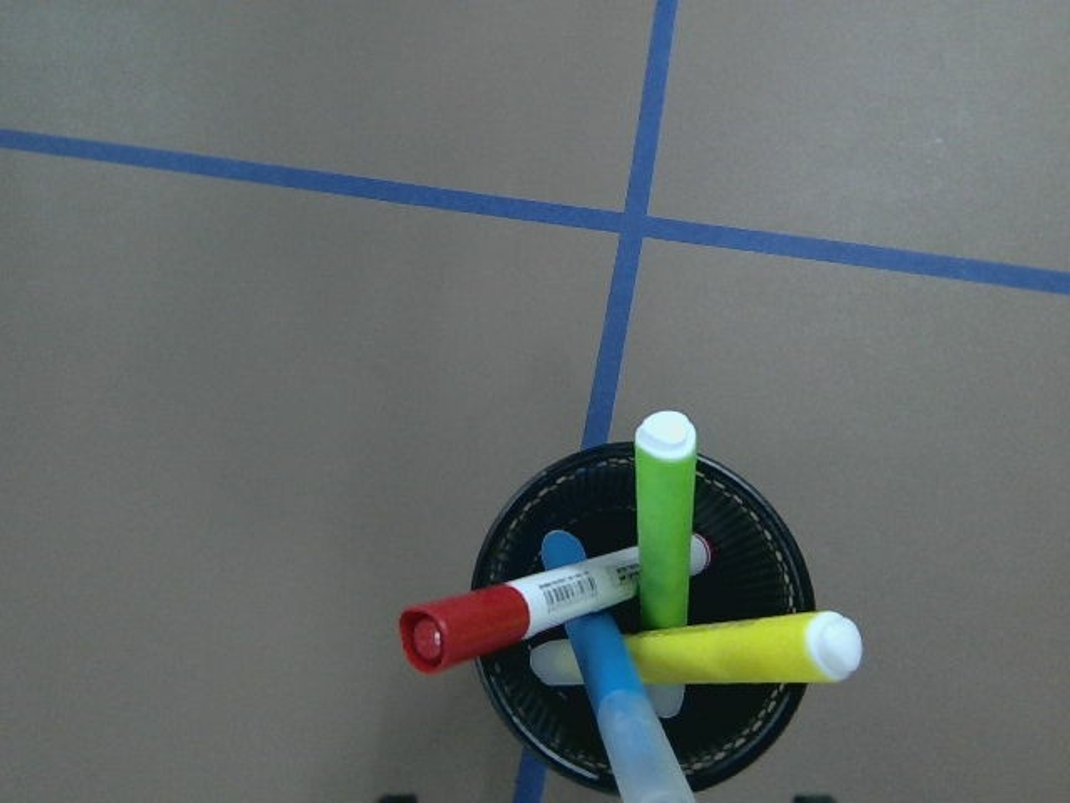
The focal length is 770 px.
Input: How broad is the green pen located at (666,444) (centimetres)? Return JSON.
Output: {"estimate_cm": 1.4}
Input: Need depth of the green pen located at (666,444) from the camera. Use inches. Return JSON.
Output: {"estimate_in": 7.5}
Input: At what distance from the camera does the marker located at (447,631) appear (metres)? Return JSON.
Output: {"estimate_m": 0.174}
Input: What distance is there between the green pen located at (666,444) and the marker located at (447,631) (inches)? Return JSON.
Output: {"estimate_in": 2.7}
